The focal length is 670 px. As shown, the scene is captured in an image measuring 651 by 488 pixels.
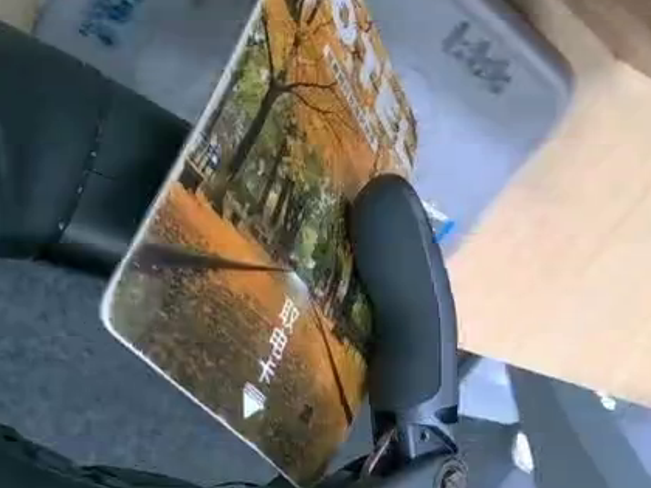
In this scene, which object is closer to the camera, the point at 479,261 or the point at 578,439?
the point at 479,261

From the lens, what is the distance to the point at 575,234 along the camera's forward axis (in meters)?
0.262

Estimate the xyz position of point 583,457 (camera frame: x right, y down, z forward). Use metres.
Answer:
(0.495, 0.411, 1.216)

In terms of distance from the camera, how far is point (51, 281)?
3.601 feet

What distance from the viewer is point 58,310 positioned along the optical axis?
1.131 meters

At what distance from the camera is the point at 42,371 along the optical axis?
1188mm

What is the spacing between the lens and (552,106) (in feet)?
0.608

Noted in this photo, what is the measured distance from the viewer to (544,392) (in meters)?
1.341

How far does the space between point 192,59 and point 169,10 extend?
0.011 meters

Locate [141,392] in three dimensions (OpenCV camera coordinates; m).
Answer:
(-0.346, 0.285, 1.296)

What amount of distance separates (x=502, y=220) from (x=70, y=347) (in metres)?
1.076

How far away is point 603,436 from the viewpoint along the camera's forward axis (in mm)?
1299

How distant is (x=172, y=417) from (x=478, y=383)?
673 millimetres

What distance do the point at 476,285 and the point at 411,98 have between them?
4.26 inches

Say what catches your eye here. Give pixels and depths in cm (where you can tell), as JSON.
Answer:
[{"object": "grey-white sensor", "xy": [482, 68], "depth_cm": 17.5}, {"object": "card", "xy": [256, 284]}]

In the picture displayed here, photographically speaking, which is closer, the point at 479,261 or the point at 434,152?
the point at 434,152

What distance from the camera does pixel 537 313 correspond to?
0.281 m

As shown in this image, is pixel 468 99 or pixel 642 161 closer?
pixel 468 99
